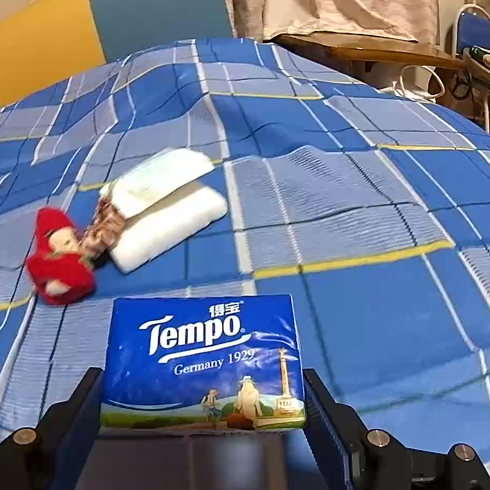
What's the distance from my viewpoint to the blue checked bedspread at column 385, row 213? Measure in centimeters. 22.6 centimeters
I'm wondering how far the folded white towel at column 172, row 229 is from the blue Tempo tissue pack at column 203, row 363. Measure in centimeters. 15.1 centimeters
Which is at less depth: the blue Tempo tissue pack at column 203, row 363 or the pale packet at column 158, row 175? the blue Tempo tissue pack
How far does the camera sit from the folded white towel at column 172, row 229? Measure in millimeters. 241 millimeters
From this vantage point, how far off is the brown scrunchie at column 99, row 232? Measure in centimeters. 22.7 centimeters
